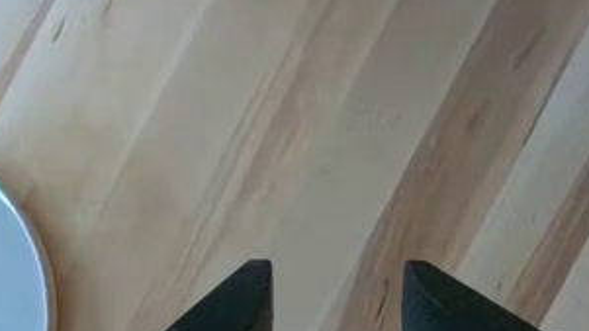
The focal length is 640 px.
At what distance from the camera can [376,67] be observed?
0.32 m

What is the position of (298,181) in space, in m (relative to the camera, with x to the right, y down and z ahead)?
(0.002, 0.008, 0.322)

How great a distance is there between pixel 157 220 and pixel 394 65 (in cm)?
14.6

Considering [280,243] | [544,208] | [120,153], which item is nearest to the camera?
[544,208]

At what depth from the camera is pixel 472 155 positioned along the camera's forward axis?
1.002 feet

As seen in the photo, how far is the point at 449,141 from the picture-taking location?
309 millimetres

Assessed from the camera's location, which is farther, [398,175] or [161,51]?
[161,51]

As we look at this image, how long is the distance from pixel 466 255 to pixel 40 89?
24.9 cm

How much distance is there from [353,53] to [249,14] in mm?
60

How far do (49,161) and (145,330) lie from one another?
0.11 meters

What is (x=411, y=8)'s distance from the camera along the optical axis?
321 millimetres

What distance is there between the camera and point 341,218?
315 millimetres

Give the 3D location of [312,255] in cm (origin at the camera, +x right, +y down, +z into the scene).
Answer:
(0.9, 4.5, 31.5)

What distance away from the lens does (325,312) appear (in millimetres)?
310

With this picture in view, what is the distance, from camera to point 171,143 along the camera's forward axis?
33.9 centimetres

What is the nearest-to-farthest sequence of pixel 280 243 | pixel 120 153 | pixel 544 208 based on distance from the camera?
pixel 544 208 < pixel 280 243 < pixel 120 153

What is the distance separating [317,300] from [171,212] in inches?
3.54

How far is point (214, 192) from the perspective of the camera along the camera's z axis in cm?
33.0

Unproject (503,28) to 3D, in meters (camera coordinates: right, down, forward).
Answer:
(0.102, -0.066, 0.310)

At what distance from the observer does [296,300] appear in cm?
31.4

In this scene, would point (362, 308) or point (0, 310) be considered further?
point (0, 310)

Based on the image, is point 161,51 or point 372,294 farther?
point 161,51

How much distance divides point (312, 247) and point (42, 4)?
211mm
